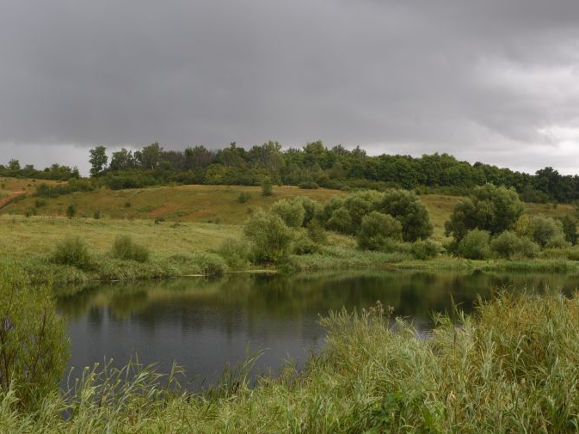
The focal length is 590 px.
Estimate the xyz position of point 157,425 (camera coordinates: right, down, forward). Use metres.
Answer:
(-1.34, 2.11, 5.84)

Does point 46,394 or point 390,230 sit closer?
point 46,394

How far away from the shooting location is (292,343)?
18.4 m

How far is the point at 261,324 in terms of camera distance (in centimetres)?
2190

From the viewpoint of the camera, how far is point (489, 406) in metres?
5.03

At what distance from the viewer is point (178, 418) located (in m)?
6.50

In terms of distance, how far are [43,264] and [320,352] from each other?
2348cm

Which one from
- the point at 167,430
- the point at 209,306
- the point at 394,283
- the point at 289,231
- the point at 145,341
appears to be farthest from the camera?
the point at 289,231

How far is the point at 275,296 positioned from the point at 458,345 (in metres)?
23.7

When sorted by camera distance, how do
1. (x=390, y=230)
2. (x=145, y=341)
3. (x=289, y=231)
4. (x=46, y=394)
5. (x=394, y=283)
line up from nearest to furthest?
(x=46, y=394), (x=145, y=341), (x=394, y=283), (x=289, y=231), (x=390, y=230)

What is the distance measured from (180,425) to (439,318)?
264 inches

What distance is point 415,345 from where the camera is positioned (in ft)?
27.8

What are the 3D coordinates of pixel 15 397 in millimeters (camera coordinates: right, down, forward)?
(-2863, 1889, 5948)

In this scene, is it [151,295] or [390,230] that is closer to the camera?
[151,295]

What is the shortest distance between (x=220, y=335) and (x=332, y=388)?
12.8 meters

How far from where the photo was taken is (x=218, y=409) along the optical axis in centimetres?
728

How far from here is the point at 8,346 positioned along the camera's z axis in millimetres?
8385

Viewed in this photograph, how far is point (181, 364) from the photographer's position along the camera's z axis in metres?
14.9

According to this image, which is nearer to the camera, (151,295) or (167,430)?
(167,430)

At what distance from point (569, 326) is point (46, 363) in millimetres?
7529

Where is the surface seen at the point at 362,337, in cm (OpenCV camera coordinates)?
(138, 232, 1145)

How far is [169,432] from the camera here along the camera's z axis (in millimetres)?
5442

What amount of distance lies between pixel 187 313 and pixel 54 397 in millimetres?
17421
